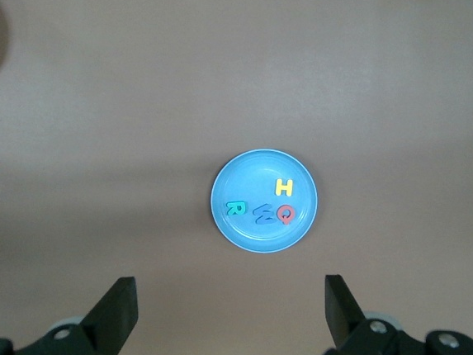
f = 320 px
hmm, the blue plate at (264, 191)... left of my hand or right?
right
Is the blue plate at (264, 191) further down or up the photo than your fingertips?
up
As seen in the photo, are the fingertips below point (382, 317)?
no
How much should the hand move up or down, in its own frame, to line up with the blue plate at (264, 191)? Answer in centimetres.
4.5 centimeters down
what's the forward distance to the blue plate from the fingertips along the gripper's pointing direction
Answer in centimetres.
44.4 centimeters
